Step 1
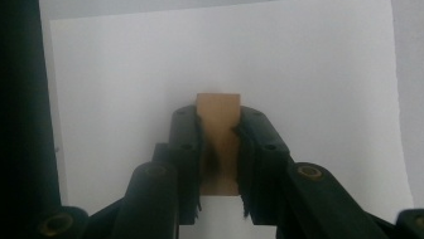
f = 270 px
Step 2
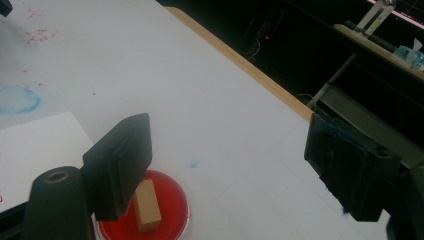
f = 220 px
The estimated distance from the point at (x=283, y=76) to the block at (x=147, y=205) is 181.8 centimetres.
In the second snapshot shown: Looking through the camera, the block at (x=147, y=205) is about 16.5 centimetres away.
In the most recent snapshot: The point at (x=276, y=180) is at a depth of 28.4 centimetres.
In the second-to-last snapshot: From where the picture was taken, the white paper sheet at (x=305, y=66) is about 11.9 centimetres away.
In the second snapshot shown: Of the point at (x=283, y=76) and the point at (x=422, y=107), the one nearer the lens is the point at (x=422, y=107).
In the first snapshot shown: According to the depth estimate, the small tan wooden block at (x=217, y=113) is 9.5 centimetres from the camera.
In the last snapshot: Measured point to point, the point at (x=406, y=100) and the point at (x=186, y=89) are 152.3 centimetres apart.
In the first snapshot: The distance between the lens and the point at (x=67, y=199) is 10.9 centimetres.
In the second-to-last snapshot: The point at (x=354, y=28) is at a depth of 12.2 centimetres.
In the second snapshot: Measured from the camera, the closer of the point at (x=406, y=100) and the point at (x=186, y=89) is the point at (x=186, y=89).
